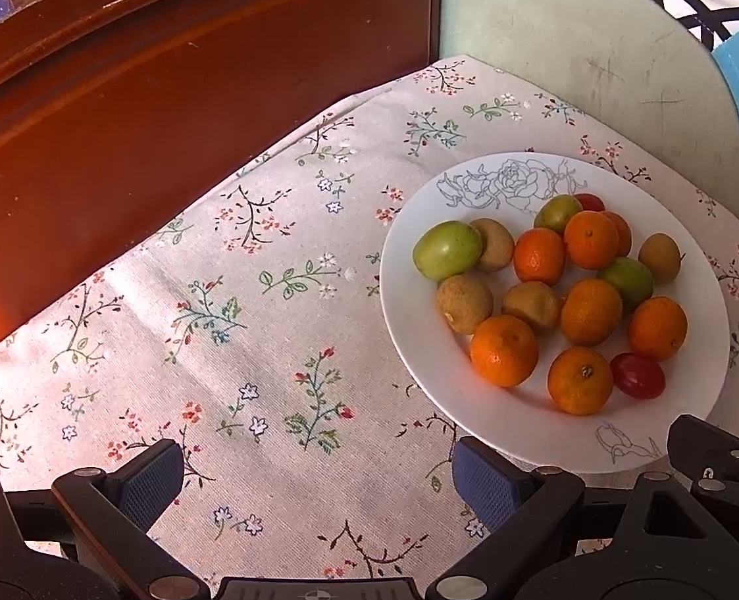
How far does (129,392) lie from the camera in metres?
0.23

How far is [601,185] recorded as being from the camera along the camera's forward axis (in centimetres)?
28.9

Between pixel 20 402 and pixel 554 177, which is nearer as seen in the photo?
pixel 20 402

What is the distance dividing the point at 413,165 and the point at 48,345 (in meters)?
0.26

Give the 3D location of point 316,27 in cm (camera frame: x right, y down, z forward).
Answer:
(-3.2, -18.5, 29.5)

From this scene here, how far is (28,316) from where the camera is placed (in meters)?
0.26

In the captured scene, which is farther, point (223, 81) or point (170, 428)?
point (223, 81)

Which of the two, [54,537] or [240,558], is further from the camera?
[240,558]

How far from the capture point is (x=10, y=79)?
0.17m

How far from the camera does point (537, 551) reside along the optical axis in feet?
0.23

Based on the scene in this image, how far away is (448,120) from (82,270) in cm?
27.5

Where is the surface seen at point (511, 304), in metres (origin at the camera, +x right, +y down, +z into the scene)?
(0.069, 0.002, 0.230)

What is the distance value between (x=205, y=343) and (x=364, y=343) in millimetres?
83

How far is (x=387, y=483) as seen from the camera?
20.7cm

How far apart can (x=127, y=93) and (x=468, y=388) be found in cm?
23.6

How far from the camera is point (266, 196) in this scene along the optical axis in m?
0.30

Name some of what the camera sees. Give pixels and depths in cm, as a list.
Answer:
- dark red wooden cabinet (120, 90): 22.7 cm
- white plate (423, 333): 23.5 cm

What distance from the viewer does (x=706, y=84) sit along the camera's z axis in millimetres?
247
